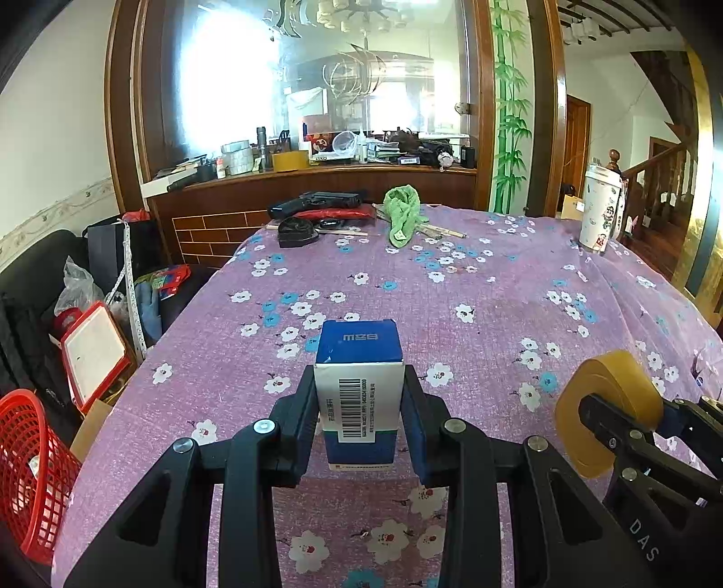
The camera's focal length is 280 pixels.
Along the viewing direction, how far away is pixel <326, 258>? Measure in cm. 40.3
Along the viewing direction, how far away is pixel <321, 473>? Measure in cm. 15.0
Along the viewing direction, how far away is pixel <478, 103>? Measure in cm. 59.0
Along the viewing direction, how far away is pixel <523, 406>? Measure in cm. 18.0
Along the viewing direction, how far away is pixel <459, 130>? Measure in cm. 75.7
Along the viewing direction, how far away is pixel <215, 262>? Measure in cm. 92.5
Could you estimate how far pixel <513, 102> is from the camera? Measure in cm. 64.5
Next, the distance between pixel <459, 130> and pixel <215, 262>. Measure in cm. 98.1
